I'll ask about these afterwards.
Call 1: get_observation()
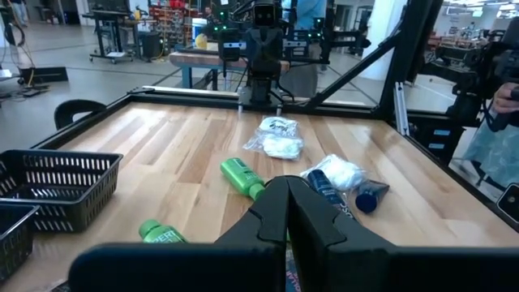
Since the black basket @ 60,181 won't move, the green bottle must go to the left in the image to meet it.
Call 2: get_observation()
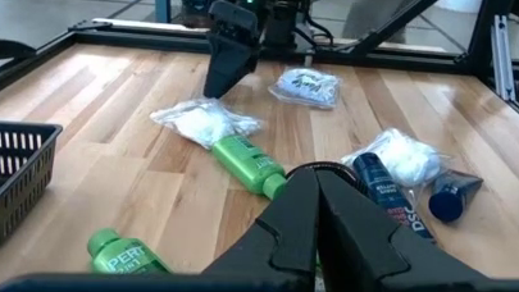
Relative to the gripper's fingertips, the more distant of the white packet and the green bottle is the white packet.
